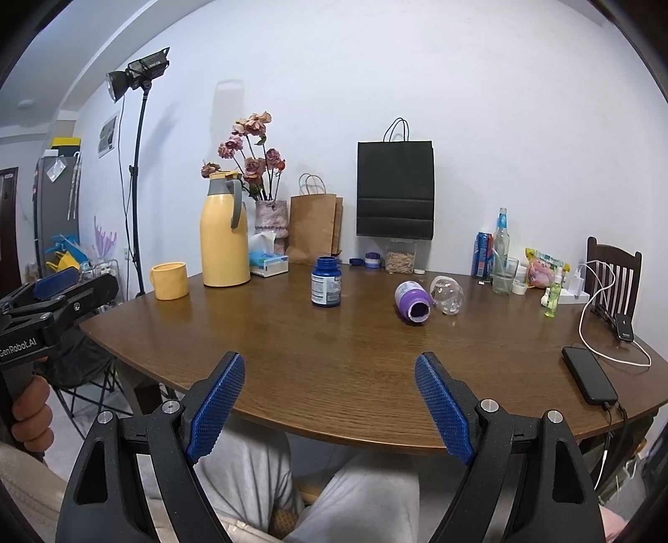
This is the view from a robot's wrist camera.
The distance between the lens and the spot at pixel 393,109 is 0.775 m.
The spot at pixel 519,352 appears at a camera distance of 0.335 m.
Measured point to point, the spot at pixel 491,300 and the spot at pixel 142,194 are 1.826 m apart.
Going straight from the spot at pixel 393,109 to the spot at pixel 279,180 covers 0.534 m.
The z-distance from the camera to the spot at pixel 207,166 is 0.856 m.
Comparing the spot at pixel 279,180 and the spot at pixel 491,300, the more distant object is the spot at pixel 279,180.
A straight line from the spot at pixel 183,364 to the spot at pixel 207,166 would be 0.842 m long.
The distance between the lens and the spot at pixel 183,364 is 0.305 m.
